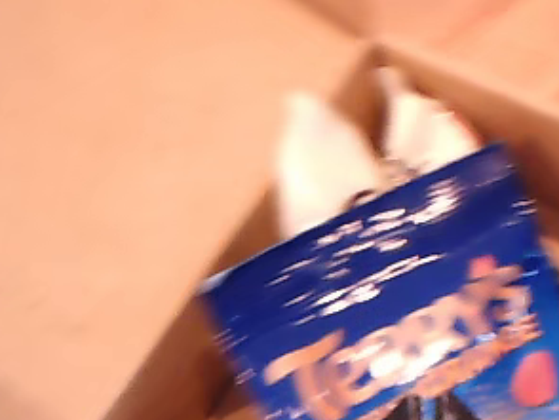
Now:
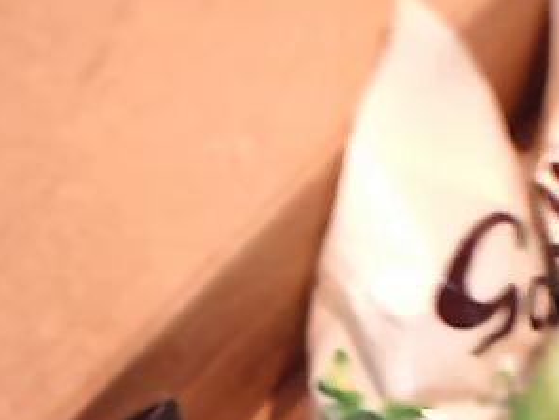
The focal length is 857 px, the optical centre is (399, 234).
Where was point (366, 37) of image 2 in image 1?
[283, 118]
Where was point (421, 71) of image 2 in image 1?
[312, 129]
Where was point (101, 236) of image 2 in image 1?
[176, 237]
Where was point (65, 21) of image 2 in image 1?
[139, 141]
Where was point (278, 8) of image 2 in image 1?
[238, 114]
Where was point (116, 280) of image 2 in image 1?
[187, 256]
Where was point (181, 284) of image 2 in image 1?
[218, 252]
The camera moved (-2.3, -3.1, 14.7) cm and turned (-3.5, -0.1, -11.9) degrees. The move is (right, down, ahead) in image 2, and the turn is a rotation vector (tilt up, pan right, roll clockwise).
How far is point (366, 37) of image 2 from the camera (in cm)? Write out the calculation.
Match in image 1: (283, 118)
Lens distortion: small
Corrected for the turn = (283, 118) rotated by (3.5, 0.1, 11.9) degrees = (315, 43)
Shift in x = 315 - 366 = -51 px
Pixels from centre = 315 - 399 = -84 px
Depth = (focal length * move right - pixels from centre * move ahead) / shift = (857 * (-2.3) - (-84) * 14.7) / (-51) = (-1971.1 - (-1234.8)) / (-51) = -736.3 / (-51) = 14.4 cm
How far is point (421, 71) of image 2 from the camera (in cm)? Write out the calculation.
Match in image 1: (312, 129)
Lens distortion: small
Corrected for the turn = (312, 129) rotated by (3.5, 0.1, 11.9) degrees = (342, 60)
Shift in x = 342 - 421 = -79 px
Pixels from centre = 342 - 399 = -57 px
Depth = (focal length * move right - pixels from centre * move ahead) / shift = (857 * (-2.3) - (-57) * 14.7) / (-79) = (-1971.1 - (-837.9)) / (-79) = -1133.2 / (-79) = 14.3 cm
